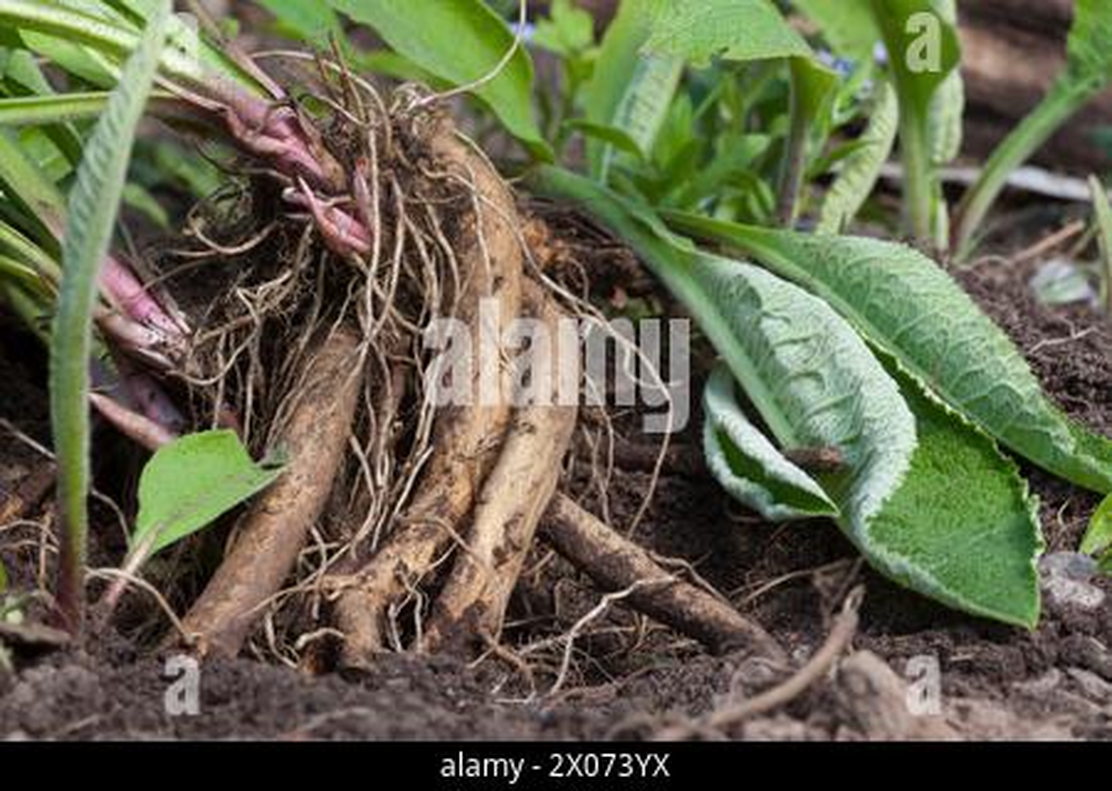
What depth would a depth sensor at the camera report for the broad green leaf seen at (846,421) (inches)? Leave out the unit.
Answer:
34.8
